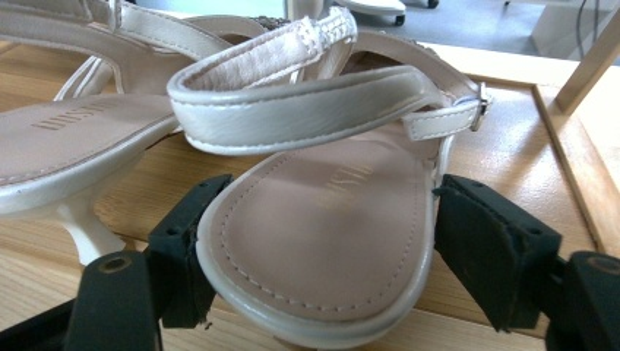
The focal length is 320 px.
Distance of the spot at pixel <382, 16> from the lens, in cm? 172.2 cm.
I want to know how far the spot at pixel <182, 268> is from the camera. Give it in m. 0.070 m.
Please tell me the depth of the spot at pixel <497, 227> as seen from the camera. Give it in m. 0.075 m.
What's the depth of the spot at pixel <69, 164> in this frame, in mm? 84 mm.
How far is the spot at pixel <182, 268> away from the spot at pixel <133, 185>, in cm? 12.1 cm.
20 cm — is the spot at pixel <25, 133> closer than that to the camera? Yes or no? Yes.
